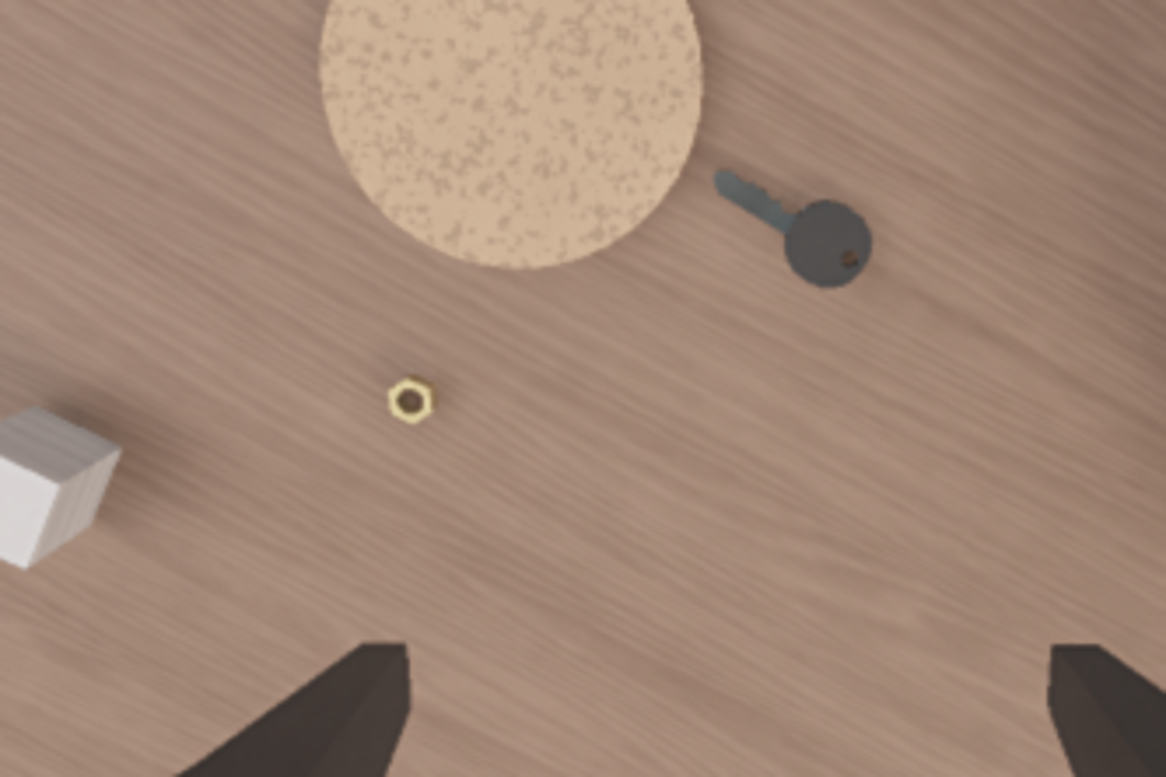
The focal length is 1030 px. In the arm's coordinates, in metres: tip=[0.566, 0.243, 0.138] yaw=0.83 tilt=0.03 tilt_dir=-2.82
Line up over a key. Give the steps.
Key: at (807, 232)
Going straight down, the gripper lands at: (740, 405)
Gap right in the image ≈ 0.015 m
Gap up in the image ≈ 0.042 m
Image right, in the arm's axes = (cos(yaw), sin(yaw)) = (cos(0.83), sin(0.83)) = (0.675, 0.738)
Image up, in the arm's axes = (-sin(yaw), cos(yaw)) = (-0.738, 0.675)
Move = gap right * image right + gap up * image up = 0.015 * (0.675, 0.738) + 0.042 * (-0.738, 0.675) = (-0.021, 0.039) m
Target = tip + move = (0.566, 0.243) + (-0.021, 0.039) = (0.545, 0.282) m
Length of the move = sqrt((-0.021)^2 + 0.039^2) = 0.044 m
Lined up before moving (within 0.02 m)? 0.044 >= 0.02, so no
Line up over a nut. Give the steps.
Nut: at (404, 407)
Going straight down, the gripper lands at: (740, 405)
Gap right in the image ≈ -0.080 m
Gap up in the image ≈ 0.000 m
Image right, in the arm's axes = (cos(yaw), sin(yaw)) = (cos(0.83), sin(0.83)) = (0.675, 0.738)
Image up, in the arm's axes = (-sin(yaw), cos(yaw)) = (-0.738, 0.675)
Move = gap right * image right + gap up * image up = -0.080 * (0.675, 0.738) + 0.000 * (-0.738, 0.675) = (-0.054, -0.059) m
Target = tip + move = (0.566, 0.243) + (-0.054, -0.059) = (0.512, 0.184) m
Length of the move = sqrt((-0.054)^2 + (-0.059)^2) = 0.080 m
Lined up before moving (within 0.02 m)? 0.080 >= 0.02, so no
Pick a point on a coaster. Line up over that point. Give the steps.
Coaster: at (512, 71)
Going straight down, the gripper lands at: (740, 405)
Gap right in the image ≈ -0.050 m
Gap up in the image ≈ 0.079 m
Image right, in the arm's axes = (cos(yaw), sin(yaw)) = (cos(0.83), sin(0.83)) = (0.675, 0.738)
Image up, in the arm's axes = (-sin(yaw), cos(yaw)) = (-0.738, 0.675)
Move = gap right * image right + gap up * image up = -0.050 * (0.675, 0.738) + 0.079 * (-0.738, 0.675) = (-0.092, 0.016) m
Target = tip + move = (0.566, 0.243) + (-0.092, 0.016) = (0.474, 0.259) m
Length of the move = sqrt((-0.092)^2 + 0.016^2) = 0.093 m
Lined up before moving (within 0.02 m)? 0.093 >= 0.02, so no
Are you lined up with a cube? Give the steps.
Cube: at (26, 484)
Going straight down, the gripper lands at: (740, 405)
Gap right in the image ≈ -0.160 m
Gap up in the image ≈ -0.011 m
Image right, in the arm's axes = (cos(yaw), sin(yaw)) = (cos(0.83), sin(0.83)) = (0.675, 0.738)
Image up, in the arm's axes = (-sin(yaw), cos(yaw)) = (-0.738, 0.675)
Move = gap right * image right + gap up * image up = -0.160 * (0.675, 0.738) + (-0.011) * (-0.738, 0.675) = (-0.100, -0.126) m
Target = tip + move = (0.566, 0.243) + (-0.100, -0.126) = (0.466, 0.117) m
Length of the move = sqrt((-0.100)^2 + (-0.126)^2) = 0.161 m
Lined up (within 0.02 m)? 0.161 >= 0.02, so no
